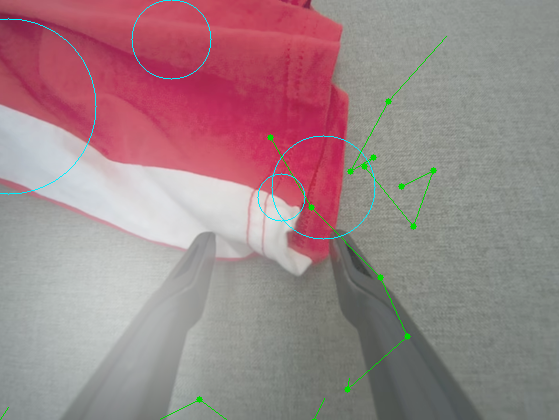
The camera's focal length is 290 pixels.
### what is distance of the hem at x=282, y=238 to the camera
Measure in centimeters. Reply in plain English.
Looks like 9.5 centimetres.

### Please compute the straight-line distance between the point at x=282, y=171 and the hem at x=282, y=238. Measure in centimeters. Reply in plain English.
It comes to 4.3 centimetres.

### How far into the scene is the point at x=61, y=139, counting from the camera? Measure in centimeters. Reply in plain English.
Roughly 13.1 centimetres from the viewpoint.

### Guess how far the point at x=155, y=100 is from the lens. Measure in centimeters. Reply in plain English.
Maybe 14.4 centimetres.

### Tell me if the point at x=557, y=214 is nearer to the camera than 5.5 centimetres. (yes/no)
no

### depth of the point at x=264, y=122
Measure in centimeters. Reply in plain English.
13.5 centimetres, roughly.

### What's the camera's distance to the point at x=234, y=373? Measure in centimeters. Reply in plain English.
Looks like 10.1 centimetres.

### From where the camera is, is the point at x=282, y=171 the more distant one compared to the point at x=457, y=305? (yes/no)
yes

